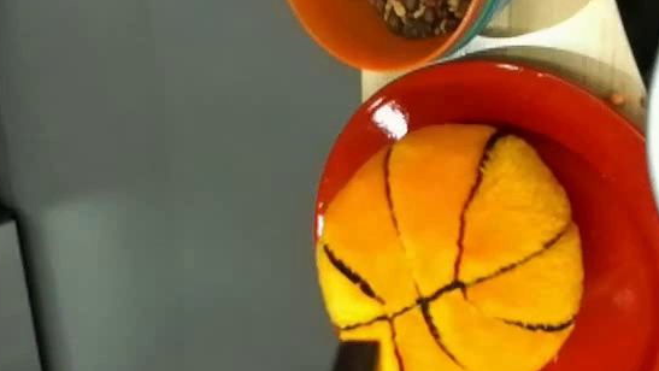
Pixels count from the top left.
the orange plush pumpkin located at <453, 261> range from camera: 0.41 m.
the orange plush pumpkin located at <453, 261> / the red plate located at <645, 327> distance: 0.12 m.
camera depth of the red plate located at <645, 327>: 0.45 m.
